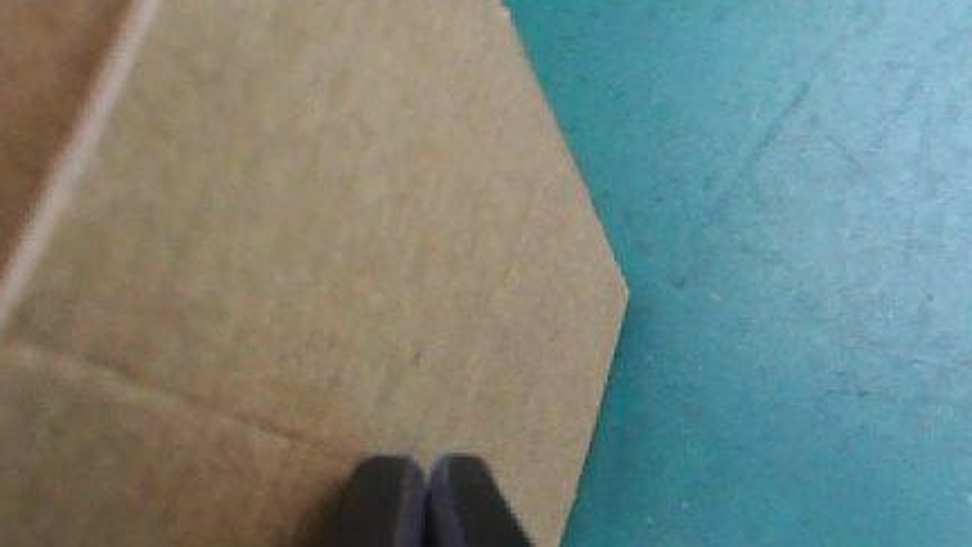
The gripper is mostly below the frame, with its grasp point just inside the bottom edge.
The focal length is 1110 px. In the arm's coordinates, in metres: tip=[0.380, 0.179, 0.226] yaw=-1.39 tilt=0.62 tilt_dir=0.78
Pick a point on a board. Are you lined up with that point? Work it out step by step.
Board: pixel (145, 250)
Going straight down, the gripper lands at: (641, 474)
Offset right in the image ≈ -0.003 m
Offset up in the image ≈ 0.025 m
Image right, in the arm's axes = (cos(yaw), sin(yaw)) = (cos(-1.39), sin(-1.39)) = (0.180, -0.984)
Image up, in the arm's axes = (-sin(yaw), cos(yaw)) = (0.984, 0.180)
Move = offset right × image right + offset up × image up = -0.003 × (0.180, -0.984) + 0.025 × (0.984, 0.180) = (0.024, 0.007) m
New position = tip + move = (0.380, 0.179) + (0.024, 0.007) = (0.404, 0.186) m
Length of the move = √(0.024² + 0.007²) = 0.025 m
Lined up (within 0.02 m)? 0.025 ≥ 0.02, so no
